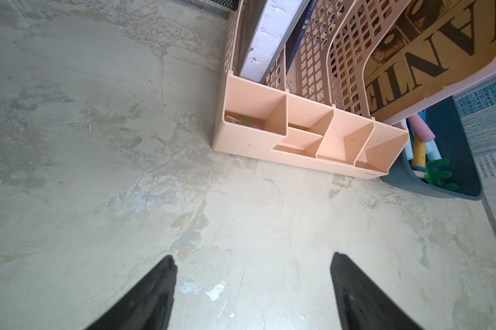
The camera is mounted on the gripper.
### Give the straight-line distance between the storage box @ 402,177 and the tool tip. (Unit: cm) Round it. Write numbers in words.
Thirty-eight centimetres.

